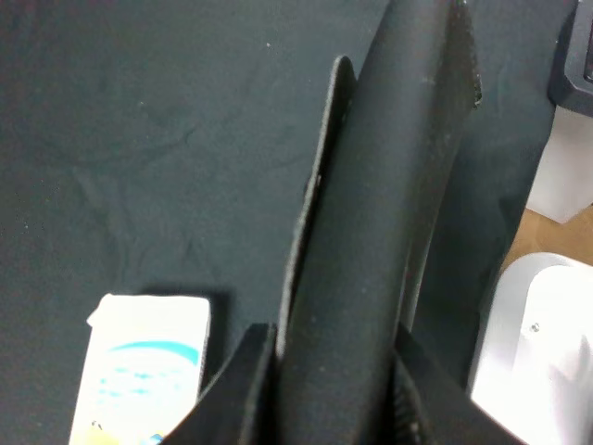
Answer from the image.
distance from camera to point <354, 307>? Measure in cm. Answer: approximately 9.3 centimetres
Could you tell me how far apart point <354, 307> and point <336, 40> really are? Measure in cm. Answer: approximately 41.2 centimetres
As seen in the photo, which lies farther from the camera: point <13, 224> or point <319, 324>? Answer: point <13, 224>
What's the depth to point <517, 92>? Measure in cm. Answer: approximately 46.8 centimetres
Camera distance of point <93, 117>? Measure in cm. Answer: approximately 41.8 centimetres
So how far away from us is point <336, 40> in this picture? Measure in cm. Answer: approximately 46.9 centimetres
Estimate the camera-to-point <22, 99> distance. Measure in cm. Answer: approximately 41.6 centimetres
